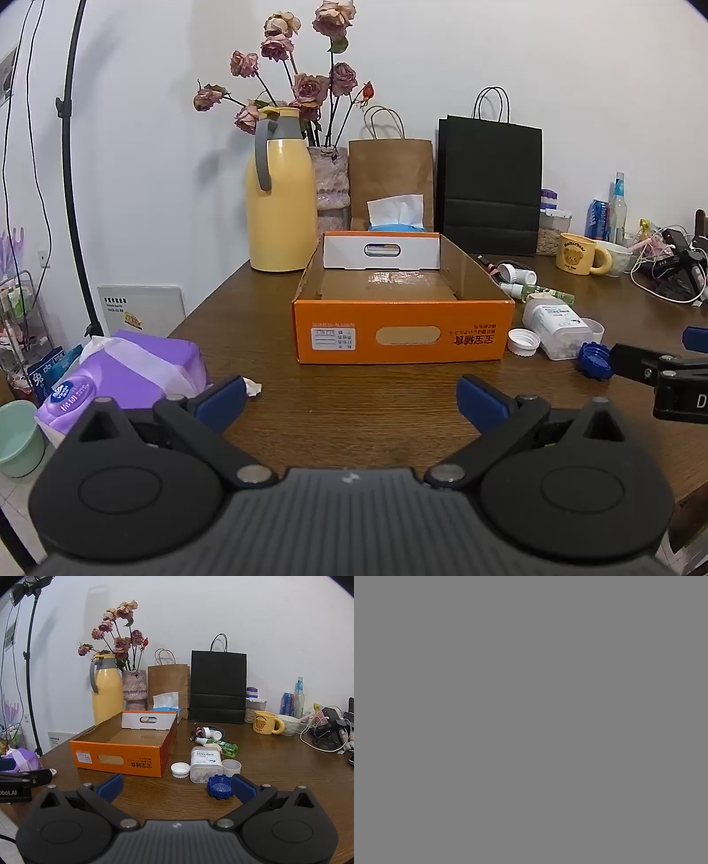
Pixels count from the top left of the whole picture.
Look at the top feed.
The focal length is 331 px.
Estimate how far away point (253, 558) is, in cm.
3.7
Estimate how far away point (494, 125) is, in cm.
66.4
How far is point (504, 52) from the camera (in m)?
0.66
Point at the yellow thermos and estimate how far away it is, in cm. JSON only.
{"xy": [279, 209], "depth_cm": 57.4}
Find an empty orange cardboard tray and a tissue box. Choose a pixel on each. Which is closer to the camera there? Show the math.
Empty orange cardboard tray: pixel (400, 330), depth ≈ 32.0 cm
Tissue box: pixel (397, 218), depth ≈ 74.3 cm
Compare the depths: 32.0 < 74.3
Closer: empty orange cardboard tray
